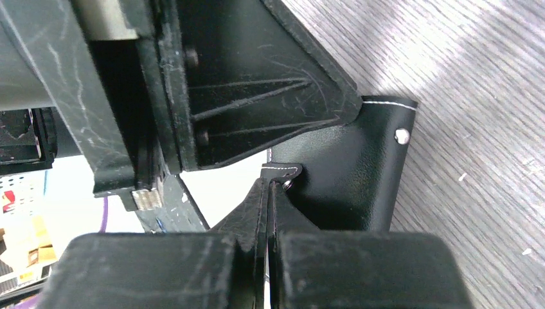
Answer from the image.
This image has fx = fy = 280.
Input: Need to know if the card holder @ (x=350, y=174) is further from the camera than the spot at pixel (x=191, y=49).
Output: yes
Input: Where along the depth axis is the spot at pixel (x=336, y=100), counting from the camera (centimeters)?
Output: Roughly 11.5 centimeters.
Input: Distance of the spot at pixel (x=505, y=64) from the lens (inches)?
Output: The spot at pixel (x=505, y=64) sits about 4.0 inches away.
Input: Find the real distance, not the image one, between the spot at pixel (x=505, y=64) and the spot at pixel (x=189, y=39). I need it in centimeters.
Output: Roughly 11.2 centimeters in a straight line.
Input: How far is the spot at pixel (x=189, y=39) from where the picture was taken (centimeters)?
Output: 8.0 centimeters, roughly.
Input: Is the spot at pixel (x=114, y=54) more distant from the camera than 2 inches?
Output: yes
